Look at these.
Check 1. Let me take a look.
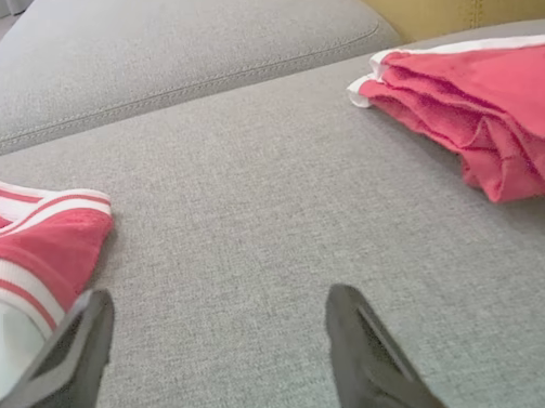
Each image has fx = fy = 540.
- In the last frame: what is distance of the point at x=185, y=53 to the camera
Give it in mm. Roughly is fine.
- 580mm.
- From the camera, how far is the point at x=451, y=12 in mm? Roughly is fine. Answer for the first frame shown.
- 575mm.
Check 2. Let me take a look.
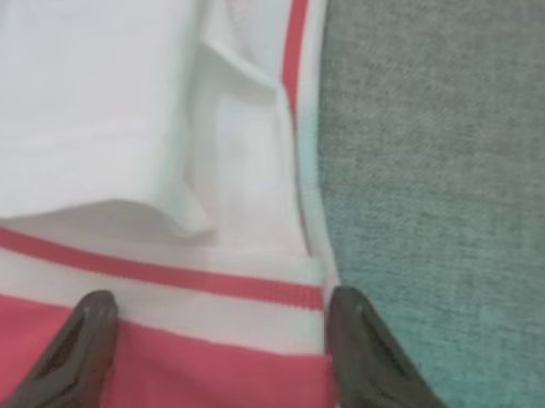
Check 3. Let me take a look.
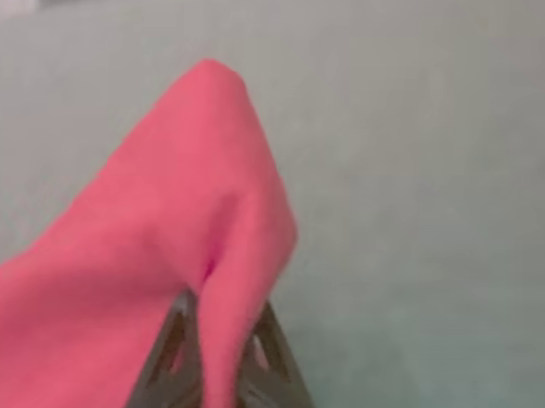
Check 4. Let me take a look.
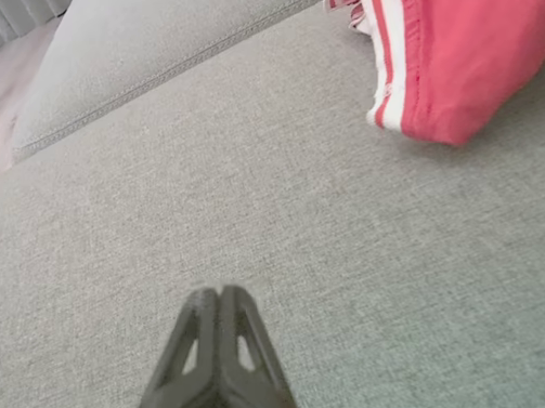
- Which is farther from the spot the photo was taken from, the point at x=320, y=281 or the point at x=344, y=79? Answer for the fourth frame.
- The point at x=344, y=79.
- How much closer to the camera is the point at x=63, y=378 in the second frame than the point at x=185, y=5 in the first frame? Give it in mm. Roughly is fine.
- 623mm.
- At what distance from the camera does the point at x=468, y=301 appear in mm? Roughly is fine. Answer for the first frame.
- 182mm.
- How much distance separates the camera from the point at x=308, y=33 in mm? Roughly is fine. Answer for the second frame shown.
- 116mm.
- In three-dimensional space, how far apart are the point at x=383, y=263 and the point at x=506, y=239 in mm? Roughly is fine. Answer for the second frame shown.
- 25mm.
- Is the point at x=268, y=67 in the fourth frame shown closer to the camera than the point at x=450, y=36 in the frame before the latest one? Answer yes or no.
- No.
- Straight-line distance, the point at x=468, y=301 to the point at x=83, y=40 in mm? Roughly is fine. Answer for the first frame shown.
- 610mm.
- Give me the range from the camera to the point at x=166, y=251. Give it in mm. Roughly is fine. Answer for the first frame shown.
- 225mm.
